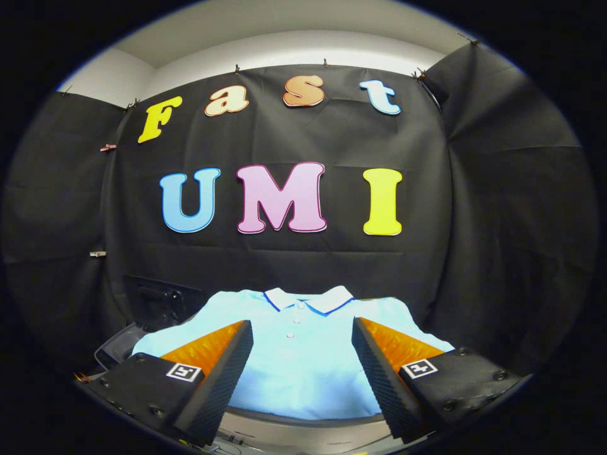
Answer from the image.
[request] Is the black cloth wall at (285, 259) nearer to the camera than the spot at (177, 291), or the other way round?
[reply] the spot at (177, 291)
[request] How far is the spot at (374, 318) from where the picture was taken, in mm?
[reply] roughly 271 mm
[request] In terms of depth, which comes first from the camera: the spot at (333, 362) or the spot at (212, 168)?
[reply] the spot at (333, 362)
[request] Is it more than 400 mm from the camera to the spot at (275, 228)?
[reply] yes
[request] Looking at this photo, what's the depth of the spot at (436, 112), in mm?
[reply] roughly 693 mm
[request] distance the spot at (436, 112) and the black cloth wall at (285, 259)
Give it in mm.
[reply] roughly 1065 mm
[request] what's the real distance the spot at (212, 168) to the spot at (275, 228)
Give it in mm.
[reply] roughly 401 mm
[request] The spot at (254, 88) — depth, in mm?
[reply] roughly 748 mm
